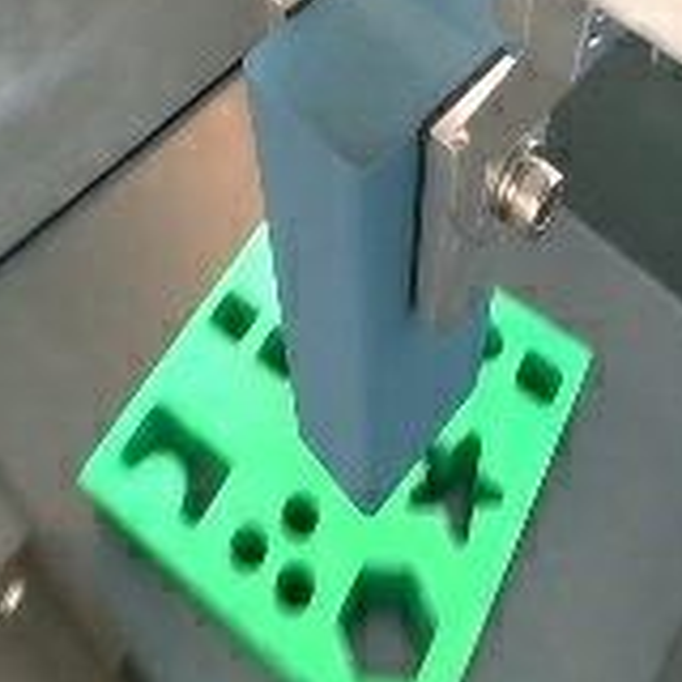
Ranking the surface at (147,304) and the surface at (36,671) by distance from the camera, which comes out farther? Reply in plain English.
Looking at the surface at (147,304) and the surface at (36,671), the one further back is the surface at (147,304).
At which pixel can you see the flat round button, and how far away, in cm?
I'd need a view that shows the flat round button, and this one doesn't.
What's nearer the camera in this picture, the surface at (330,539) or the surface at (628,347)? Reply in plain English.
Of the surface at (330,539) and the surface at (628,347), the one in front from the camera's view is the surface at (330,539).
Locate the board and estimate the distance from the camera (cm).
(505,513), 38cm
